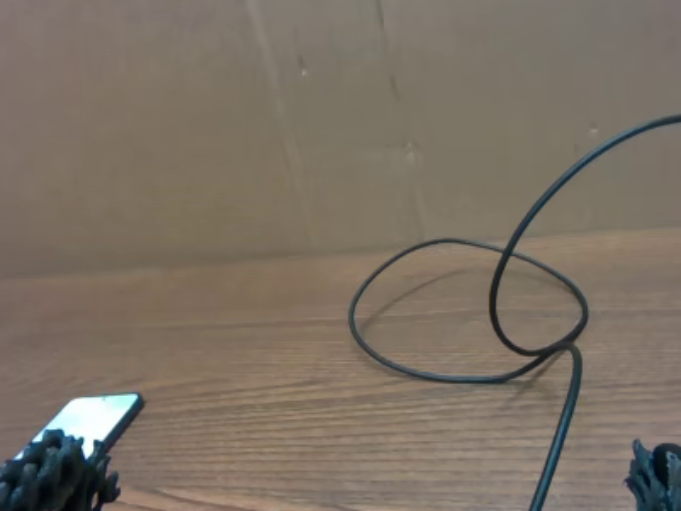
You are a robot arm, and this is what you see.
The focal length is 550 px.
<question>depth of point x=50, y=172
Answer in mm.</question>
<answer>832 mm</answer>
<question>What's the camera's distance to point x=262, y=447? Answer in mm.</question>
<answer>391 mm</answer>
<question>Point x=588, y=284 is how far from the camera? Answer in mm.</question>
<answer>482 mm</answer>
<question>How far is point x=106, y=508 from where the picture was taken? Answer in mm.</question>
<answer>374 mm</answer>
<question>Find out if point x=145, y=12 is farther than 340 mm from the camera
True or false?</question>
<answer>true</answer>
